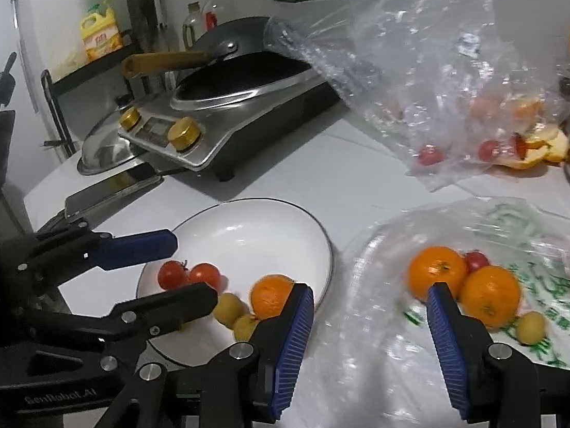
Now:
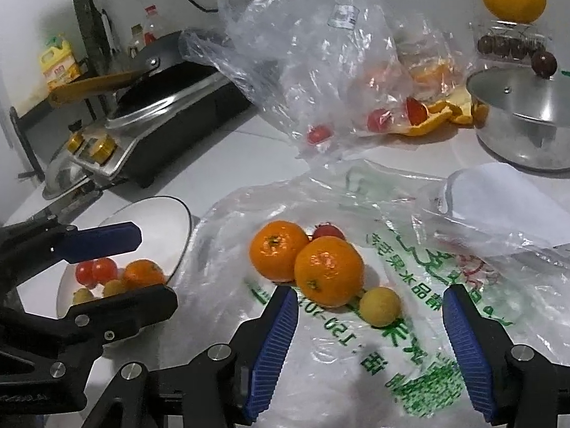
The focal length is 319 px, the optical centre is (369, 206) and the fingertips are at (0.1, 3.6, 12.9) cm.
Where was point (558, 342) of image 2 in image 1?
out of view
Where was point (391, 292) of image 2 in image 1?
[540, 315]
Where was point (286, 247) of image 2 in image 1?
[454, 273]
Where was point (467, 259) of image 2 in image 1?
out of view
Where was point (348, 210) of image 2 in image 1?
[495, 241]
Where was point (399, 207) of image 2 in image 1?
[547, 244]
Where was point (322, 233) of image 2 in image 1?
[482, 261]
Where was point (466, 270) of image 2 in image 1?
out of view
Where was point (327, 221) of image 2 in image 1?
[475, 249]
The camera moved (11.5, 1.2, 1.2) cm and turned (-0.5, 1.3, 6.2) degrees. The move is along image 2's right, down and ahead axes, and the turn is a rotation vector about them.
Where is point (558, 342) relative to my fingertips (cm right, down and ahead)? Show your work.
Match in image 1: out of view, so can't triangulate
Estimated depth ~ 15.0 cm
Right of the camera ~ 11.1 cm
Down from the camera ~ 8.0 cm
Offset = (right, down, depth) - fingertips = (11.1, 8.0, 15.0) - (0.1, 3.6, 12.9) = (11.0, 4.4, 2.1) cm
Between the fingers? no
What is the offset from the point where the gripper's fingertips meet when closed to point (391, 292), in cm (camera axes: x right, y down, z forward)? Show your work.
Match in image 1: (540, 315)
Lens distortion: too large to triangulate
Estimated depth ~ 18.8 cm
Right of the camera = (x - centre x) * depth / focal length = (391 - 369) * 18.8 / 319 = 1.3 cm
Down from the camera = (y - centre y) * depth / focal length = (292 - 206) * 18.8 / 319 = 5.1 cm
Offset = (right, down, depth) - fingertips = (1.3, 5.1, 18.8) - (0.1, 3.6, 12.9) = (1.2, 1.5, 5.9) cm
Between the fingers? no
